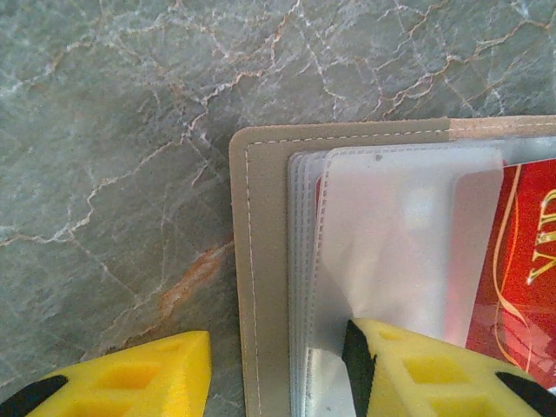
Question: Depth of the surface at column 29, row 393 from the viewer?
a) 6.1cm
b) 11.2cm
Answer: a

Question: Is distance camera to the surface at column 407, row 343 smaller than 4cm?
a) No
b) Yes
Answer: a

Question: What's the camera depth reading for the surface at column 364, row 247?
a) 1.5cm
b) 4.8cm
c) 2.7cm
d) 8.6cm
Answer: d

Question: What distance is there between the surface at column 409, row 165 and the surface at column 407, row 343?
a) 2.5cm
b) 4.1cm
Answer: b

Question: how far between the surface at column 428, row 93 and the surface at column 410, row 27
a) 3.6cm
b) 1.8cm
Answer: b

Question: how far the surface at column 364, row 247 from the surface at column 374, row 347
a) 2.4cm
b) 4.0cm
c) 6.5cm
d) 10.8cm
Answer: a

